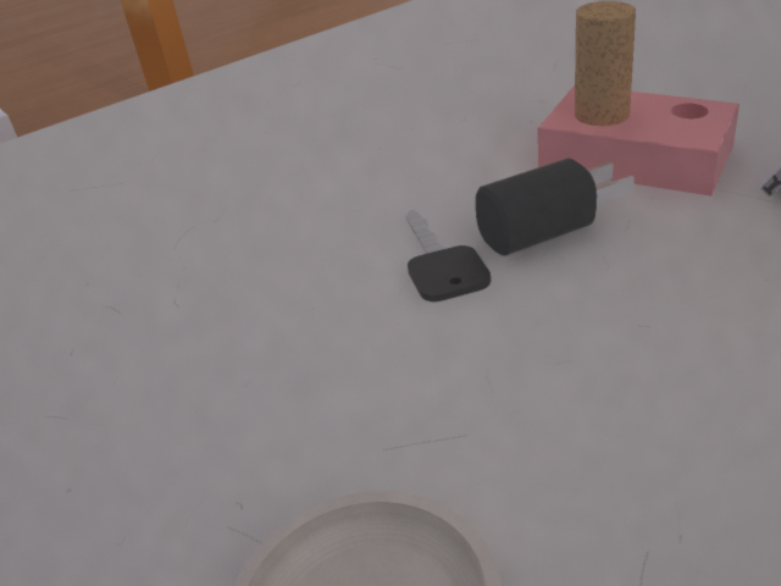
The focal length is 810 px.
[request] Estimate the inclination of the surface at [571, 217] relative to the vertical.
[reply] 2 deg
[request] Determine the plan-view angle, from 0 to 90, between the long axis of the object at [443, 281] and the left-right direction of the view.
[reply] 75 deg
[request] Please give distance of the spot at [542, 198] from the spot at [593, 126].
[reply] 62 mm
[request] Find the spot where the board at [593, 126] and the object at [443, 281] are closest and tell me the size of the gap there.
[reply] 58 mm
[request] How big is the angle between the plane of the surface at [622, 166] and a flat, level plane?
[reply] 90 deg
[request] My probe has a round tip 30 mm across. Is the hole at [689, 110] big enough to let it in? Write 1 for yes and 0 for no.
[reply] 0
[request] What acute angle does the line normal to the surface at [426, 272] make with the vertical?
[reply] 0 deg
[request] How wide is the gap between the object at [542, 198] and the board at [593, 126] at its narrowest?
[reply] 13 mm
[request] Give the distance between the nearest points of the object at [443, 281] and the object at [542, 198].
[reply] 6 mm
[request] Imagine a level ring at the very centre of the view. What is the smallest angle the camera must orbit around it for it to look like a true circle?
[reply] 54 deg
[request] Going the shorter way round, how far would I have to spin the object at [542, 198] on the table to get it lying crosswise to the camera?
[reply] 24 deg
